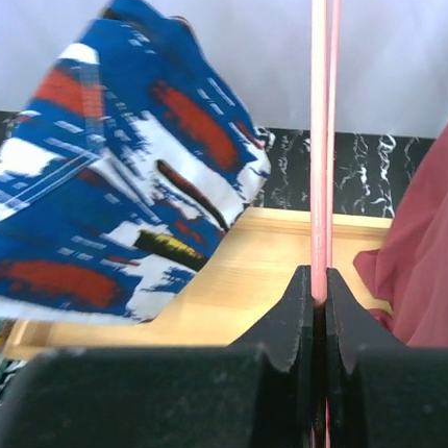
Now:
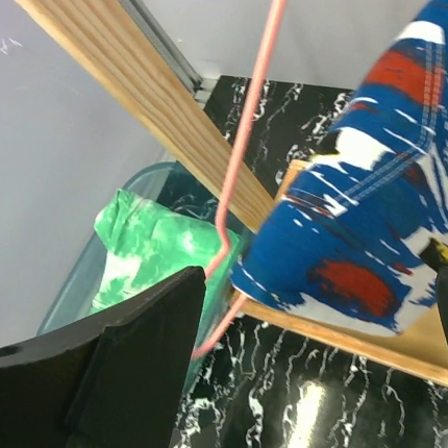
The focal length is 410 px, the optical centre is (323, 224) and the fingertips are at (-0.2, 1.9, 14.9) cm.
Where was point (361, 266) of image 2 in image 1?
[61, 262]
